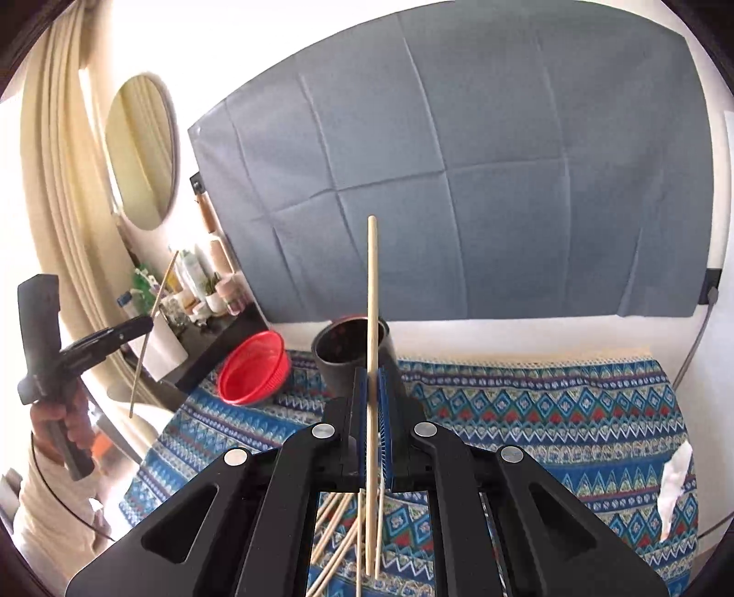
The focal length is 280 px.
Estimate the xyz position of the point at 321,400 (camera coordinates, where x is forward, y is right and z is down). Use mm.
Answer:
(495, -83, 175)

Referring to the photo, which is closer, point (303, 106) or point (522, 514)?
point (522, 514)

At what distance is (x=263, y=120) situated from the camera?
1.562ft

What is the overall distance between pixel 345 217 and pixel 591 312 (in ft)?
1.779

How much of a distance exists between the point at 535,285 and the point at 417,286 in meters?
0.241

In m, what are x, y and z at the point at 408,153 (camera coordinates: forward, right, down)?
(0.428, 0.071, -0.260)

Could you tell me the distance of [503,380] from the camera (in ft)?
1.365

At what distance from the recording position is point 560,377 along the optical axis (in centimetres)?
37.4

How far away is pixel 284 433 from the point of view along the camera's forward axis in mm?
447

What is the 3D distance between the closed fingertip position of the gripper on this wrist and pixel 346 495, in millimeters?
298

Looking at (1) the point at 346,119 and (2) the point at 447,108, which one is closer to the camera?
(2) the point at 447,108

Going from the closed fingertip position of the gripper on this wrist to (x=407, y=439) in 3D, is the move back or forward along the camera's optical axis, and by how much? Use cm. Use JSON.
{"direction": "back", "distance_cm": 5.3}

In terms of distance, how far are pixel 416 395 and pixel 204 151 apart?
2.500ft

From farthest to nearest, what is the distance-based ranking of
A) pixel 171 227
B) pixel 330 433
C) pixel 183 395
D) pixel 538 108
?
1. pixel 171 227
2. pixel 183 395
3. pixel 538 108
4. pixel 330 433

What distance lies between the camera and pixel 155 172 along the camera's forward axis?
0.656 m

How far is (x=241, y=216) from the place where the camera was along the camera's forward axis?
0.646m

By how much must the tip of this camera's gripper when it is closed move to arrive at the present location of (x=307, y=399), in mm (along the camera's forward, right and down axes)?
(382, -115, 143)

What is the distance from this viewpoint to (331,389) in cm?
37.7

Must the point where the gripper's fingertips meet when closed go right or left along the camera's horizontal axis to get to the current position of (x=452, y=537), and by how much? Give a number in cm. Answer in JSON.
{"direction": "right", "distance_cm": 1.6}

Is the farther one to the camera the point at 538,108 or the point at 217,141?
the point at 217,141

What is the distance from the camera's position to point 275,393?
1.791 ft

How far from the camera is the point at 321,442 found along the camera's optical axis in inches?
2.83

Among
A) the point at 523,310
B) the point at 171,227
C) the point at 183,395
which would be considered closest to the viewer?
the point at 523,310

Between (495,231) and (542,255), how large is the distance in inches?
3.92

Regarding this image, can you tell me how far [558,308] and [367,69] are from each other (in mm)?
573

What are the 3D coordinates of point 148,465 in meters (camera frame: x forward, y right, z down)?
(0.413, -0.489, 0.358)

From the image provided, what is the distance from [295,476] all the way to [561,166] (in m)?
0.505
